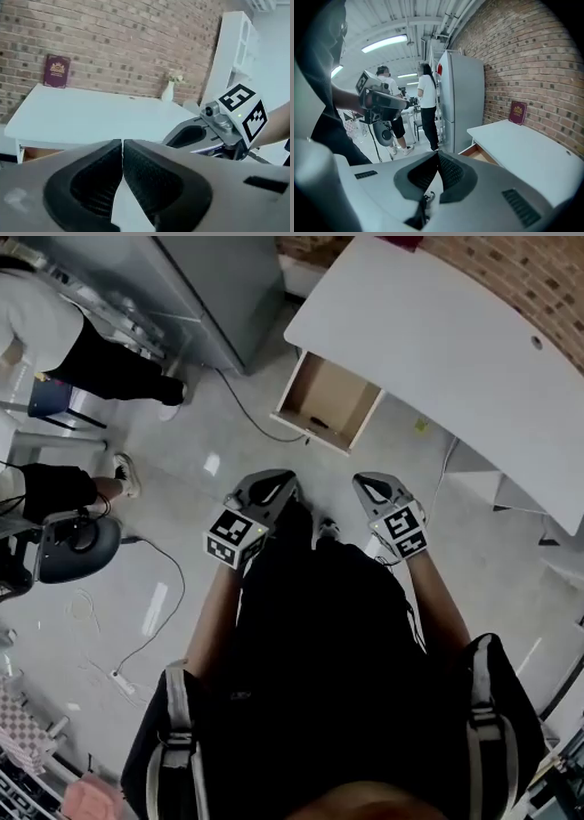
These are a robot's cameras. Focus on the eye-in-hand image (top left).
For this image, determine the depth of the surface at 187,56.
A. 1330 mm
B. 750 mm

A

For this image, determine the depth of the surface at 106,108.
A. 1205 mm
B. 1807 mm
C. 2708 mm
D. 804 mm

D

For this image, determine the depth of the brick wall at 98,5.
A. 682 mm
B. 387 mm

A

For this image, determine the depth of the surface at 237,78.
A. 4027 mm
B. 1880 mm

B

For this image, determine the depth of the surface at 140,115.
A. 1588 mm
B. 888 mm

B

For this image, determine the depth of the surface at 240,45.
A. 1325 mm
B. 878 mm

A

